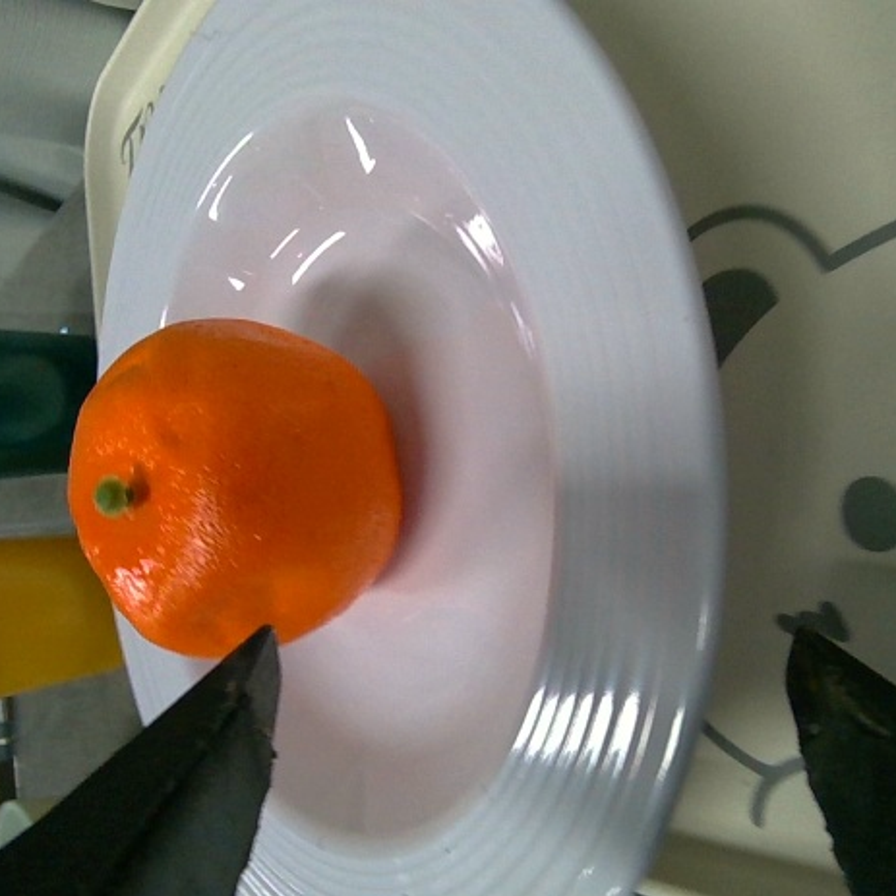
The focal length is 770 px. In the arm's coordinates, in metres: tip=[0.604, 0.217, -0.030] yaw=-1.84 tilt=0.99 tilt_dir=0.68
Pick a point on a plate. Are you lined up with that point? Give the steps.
Plate: at (297, 163)
Where the gripper would land if lowered vertically: (602, 629)
Error right in the picture ≈ -0.094 m
Error up in the picture ≈ 0.093 m
Picture right, in the arm's axes = (cos(yaw), sin(yaw)) = (cos(-1.84), sin(-1.84)) = (-0.266, -0.964)
Picture up, in the arm's axes = (-sin(yaw), cos(yaw)) = (0.964, -0.266)
Move = error right · picture right + error up · picture up = -0.094 · (-0.266, -0.964) + 0.093 · (0.964, -0.266) = (0.115, 0.066) m
Target = tip + move = (0.604, 0.217) + (0.115, 0.066) = (0.719, 0.283) m
Length of the move = √(0.115² + 0.066²) = 0.133 m
Lined up (within 0.02 m)? 0.133 ≥ 0.02, so no
